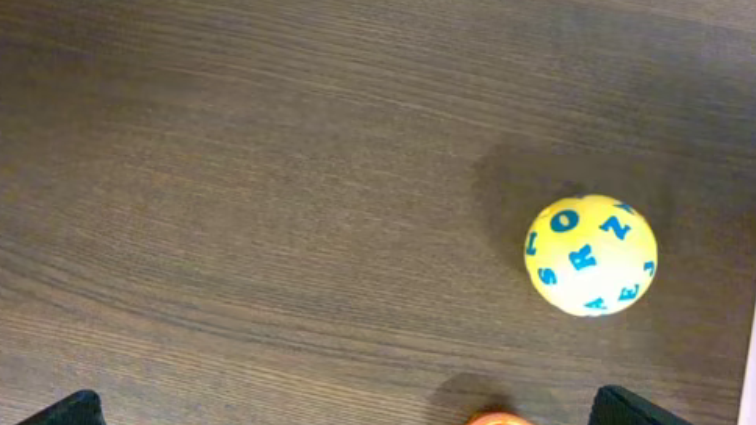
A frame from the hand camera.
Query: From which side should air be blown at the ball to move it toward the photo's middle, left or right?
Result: right
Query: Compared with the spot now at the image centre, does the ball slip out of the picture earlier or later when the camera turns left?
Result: earlier
